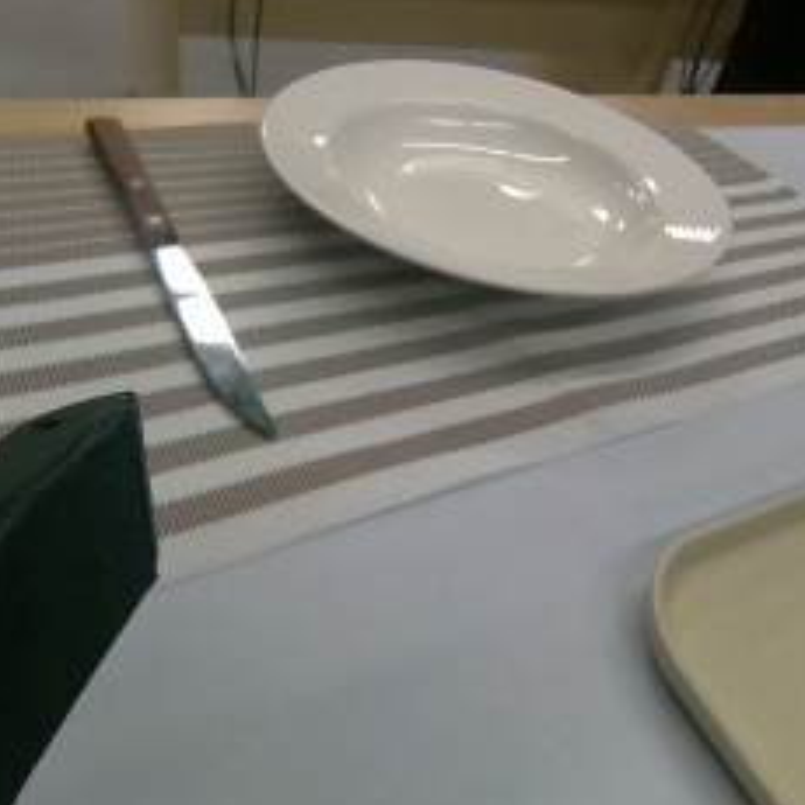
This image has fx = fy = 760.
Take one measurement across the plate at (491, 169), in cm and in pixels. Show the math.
Actual size ≈ 20.6 cm
Opposite edges: (266, 112), (727, 244)
Size in pixels = sqrt((727 - 266)^2 + (244 - 112)^2) = 480 px
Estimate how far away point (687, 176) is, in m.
0.370
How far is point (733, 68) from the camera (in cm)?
161.6
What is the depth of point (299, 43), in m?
1.458
